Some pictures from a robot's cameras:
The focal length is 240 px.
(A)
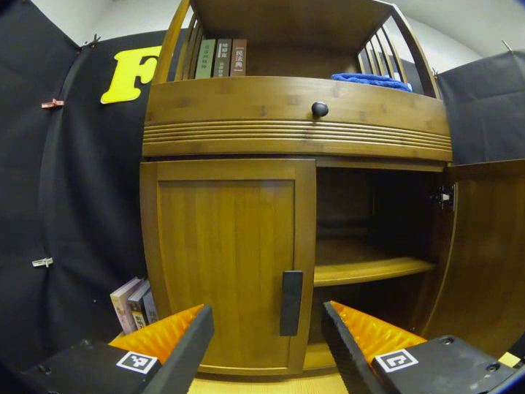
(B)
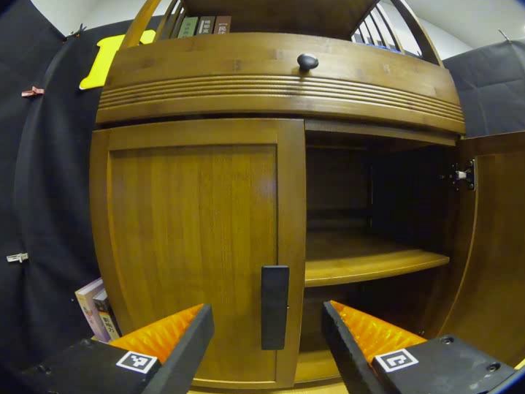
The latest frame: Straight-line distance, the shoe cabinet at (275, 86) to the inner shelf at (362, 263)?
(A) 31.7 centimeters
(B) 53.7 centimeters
A

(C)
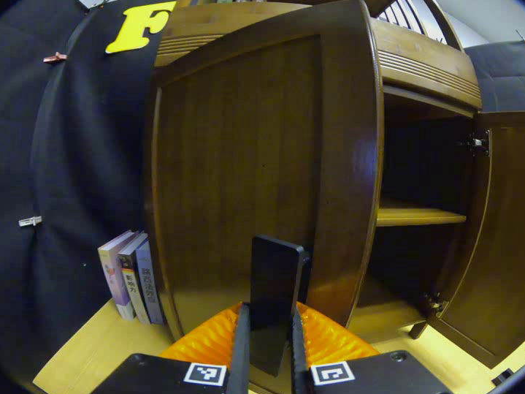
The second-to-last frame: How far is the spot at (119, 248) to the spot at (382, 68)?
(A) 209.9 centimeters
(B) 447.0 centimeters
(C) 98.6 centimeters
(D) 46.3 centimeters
D

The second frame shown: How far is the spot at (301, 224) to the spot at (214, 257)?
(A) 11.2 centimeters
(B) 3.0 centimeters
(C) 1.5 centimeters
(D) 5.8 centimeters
A

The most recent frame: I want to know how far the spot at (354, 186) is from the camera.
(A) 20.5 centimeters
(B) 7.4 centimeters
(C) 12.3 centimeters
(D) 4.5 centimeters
C

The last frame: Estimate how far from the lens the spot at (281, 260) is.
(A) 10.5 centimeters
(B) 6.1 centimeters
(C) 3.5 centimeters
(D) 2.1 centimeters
A

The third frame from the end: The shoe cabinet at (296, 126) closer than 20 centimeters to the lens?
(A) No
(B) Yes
A

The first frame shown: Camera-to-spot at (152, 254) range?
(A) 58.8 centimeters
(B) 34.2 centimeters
B

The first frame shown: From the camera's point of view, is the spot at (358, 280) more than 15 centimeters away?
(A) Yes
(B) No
A

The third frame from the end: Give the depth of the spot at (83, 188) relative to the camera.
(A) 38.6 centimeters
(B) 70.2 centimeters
B

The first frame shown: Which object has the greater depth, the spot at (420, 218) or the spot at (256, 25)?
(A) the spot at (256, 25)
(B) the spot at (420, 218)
A

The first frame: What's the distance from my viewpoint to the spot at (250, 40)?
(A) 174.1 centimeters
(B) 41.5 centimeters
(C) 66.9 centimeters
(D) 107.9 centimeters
C

